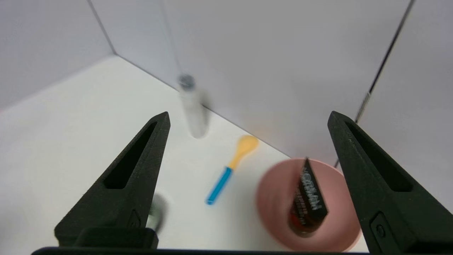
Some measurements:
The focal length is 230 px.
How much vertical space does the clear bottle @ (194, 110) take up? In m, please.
0.153 metres
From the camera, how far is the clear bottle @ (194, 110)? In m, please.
0.471 metres
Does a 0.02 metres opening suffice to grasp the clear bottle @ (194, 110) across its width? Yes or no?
no
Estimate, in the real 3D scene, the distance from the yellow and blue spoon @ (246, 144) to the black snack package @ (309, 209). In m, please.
0.232 metres
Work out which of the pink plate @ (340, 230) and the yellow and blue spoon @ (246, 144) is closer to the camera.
the pink plate
